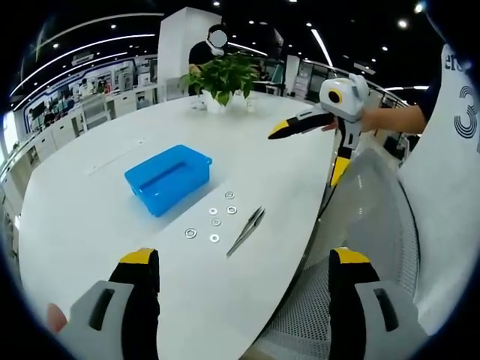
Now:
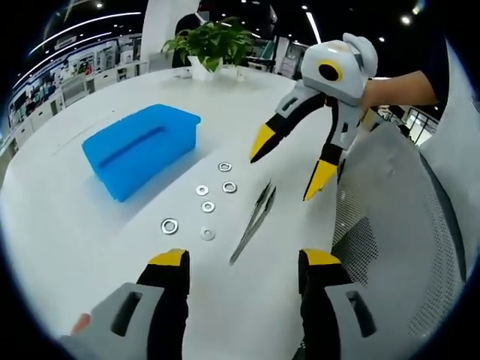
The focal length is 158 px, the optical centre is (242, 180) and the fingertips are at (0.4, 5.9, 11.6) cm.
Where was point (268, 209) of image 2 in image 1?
[256, 225]
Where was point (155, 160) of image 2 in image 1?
[181, 190]
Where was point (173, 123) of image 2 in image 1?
[192, 161]
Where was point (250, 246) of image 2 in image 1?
[242, 247]
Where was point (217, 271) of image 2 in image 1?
[219, 261]
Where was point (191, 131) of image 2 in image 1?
[206, 170]
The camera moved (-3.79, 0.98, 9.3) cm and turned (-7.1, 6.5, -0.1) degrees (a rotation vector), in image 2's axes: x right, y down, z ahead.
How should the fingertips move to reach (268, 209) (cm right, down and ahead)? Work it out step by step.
Match in image 1: (256, 225)
Lens distortion: small
Without the rotation = (256, 225) rotated by (7.1, -6.5, 0.1) degrees = (238, 204)
Parallax in x = 238 − 268 = -30 px
Pixels from centre = 238 − 242 = -4 px
Depth = (focal length × move right − pixels from centre × move ahead) / parallax = (158 × (-3.79) − (-4) × 9.3) / (-30) = (-598.82 − (-37.2)) / (-30) = -561.62 / (-30) = 18.7 cm
Right of the camera = (x − centre x) × depth / focal length = (268 − 242) × 18.7 / 158 = 3.1 cm
Down from the camera = (y − centre y) × depth / focal length = (209 − 180) × 18.7 / 158 = 3.4 cm
From the fingertips = (right, down, depth) − fingertips = (3.1, 3.4, 18.7) − (0.4, 5.9, 11.6) = (2.7, -2.5, 7.1) cm
Would closing now pinch that exact spot? no
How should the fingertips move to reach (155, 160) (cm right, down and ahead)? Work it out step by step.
Match in image 1: (181, 190)
Lens distortion: too large to triangulate
Estimated depth ≈ 18.2 cm
Right of the camera ≈ -11.3 cm
Down from the camera ≈ -2.6 cm
From the fingertips = (right, down, depth) − fingertips = (-11.3, -2.6, 18.2) − (0.4, 5.9, 11.6) = (-11.7, -8.5, 6.6) cm
Would closing now pinch that exact spot? no
